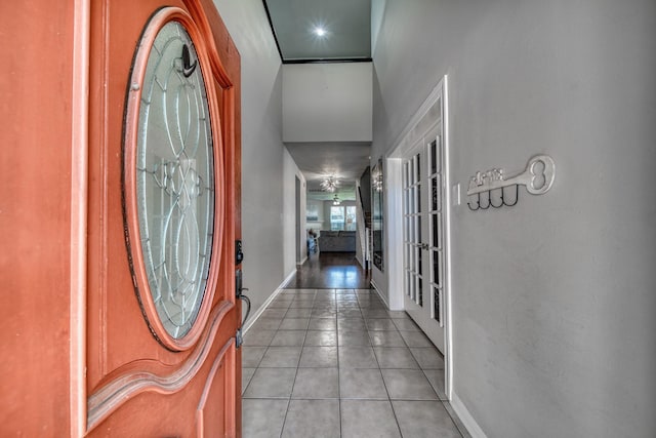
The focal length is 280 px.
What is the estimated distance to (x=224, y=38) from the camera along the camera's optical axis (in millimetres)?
1125

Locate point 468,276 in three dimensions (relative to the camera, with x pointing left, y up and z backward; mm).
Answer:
(-751, -306, -1508)

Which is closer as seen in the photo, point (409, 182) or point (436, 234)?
point (436, 234)

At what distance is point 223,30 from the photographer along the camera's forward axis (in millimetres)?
1124

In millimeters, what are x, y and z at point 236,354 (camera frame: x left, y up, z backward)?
(397, -586, -1225)

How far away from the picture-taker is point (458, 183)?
161cm

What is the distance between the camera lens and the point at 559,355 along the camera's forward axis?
3.09ft

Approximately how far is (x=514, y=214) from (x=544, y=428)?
77cm

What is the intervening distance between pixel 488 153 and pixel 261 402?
1937 mm

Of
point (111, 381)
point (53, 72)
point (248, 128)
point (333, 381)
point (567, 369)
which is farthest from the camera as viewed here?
point (248, 128)

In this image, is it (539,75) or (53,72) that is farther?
(539,75)

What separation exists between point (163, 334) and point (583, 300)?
1188mm

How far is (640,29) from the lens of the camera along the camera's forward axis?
2.30 ft

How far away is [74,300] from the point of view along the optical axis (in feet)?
1.48

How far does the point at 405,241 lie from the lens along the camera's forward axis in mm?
3420

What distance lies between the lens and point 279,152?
4.74m

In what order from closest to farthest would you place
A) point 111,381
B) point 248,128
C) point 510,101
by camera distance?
point 111,381 → point 510,101 → point 248,128

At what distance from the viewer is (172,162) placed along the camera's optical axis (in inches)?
32.8

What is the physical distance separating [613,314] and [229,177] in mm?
1306

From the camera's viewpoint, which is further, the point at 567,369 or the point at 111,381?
the point at 567,369

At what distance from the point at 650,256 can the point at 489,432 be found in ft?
3.67

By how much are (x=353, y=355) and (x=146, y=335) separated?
6.77 ft

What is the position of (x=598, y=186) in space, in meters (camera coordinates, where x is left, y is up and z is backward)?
(-0.77, 0.09, -0.81)
